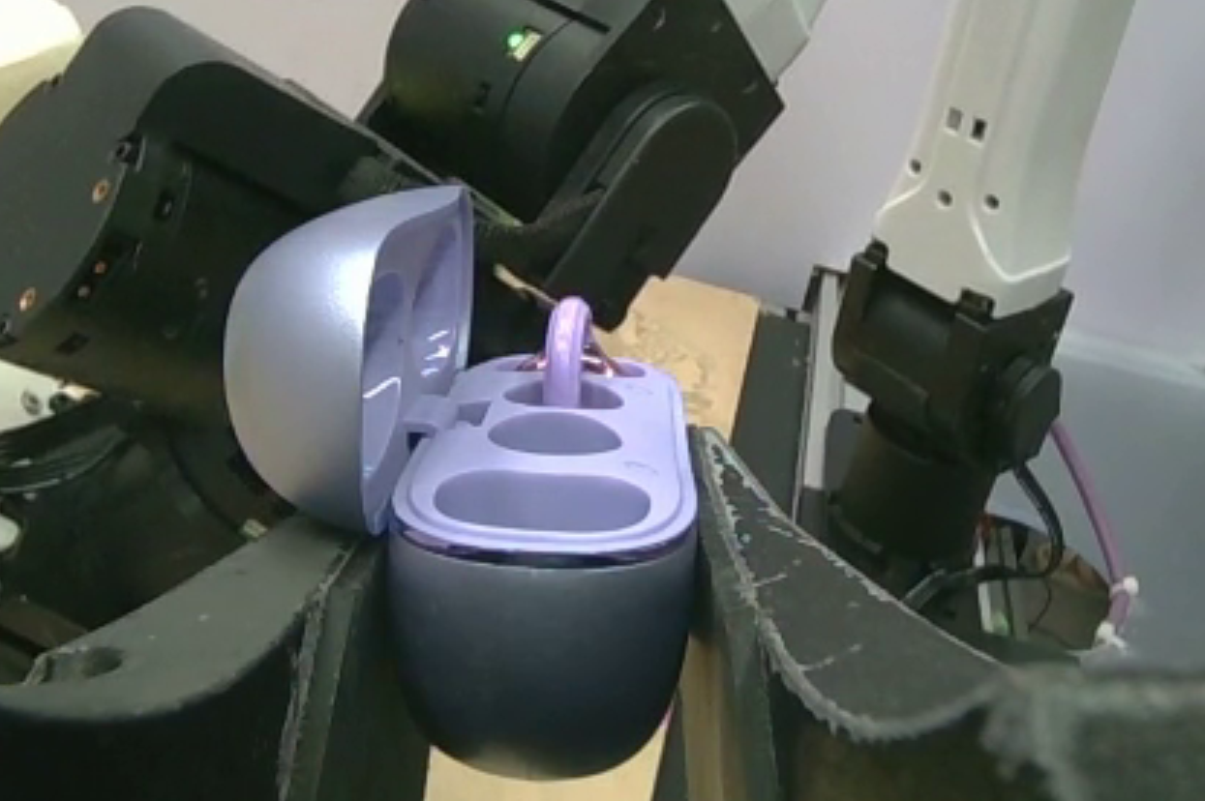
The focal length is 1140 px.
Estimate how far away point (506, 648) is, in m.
0.096
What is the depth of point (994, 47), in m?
0.384
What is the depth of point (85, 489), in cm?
25.2
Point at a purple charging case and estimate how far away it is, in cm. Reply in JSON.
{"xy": [538, 523], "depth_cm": 10.7}
